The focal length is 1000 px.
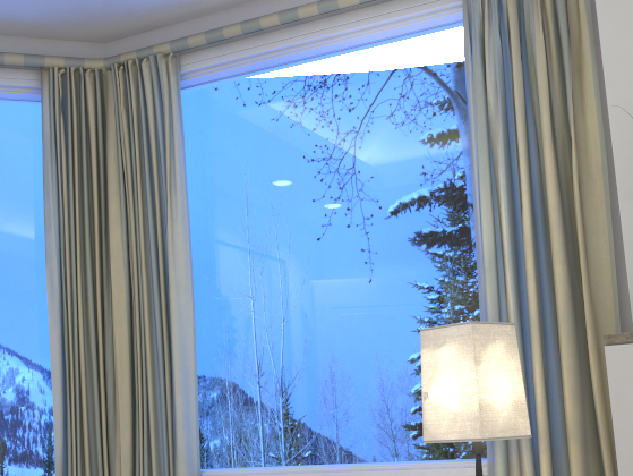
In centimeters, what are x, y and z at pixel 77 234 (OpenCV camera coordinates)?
(-90, -2, 371)

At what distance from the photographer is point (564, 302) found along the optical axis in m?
2.99

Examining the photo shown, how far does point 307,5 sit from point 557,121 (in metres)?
0.97

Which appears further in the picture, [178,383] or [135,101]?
[135,101]

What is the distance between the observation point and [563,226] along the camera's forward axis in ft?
9.96

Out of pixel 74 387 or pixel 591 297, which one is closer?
pixel 591 297

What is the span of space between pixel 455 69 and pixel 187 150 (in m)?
1.06

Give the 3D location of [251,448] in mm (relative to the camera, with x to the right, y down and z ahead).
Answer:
(-229, 745, 3524)

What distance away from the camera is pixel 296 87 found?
367 centimetres

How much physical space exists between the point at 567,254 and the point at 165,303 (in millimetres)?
1438

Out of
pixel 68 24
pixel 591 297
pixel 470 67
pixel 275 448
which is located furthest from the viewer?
pixel 68 24

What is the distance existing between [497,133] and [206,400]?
1404 millimetres

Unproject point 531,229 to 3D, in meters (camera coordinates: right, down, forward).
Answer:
(0.64, -0.02, 3.06)

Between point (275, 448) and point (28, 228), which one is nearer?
point (275, 448)

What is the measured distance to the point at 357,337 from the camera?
11.2 ft

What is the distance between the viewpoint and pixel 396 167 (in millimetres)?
3461

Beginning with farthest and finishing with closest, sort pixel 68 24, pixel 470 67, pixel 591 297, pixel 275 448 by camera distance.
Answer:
pixel 68 24
pixel 275 448
pixel 470 67
pixel 591 297

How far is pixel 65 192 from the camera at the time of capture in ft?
12.2

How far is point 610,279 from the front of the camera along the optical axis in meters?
2.99

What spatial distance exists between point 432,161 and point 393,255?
1.12ft

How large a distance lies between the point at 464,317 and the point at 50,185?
63.5 inches

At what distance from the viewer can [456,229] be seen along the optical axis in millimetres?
3341

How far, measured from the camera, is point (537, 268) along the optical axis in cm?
307
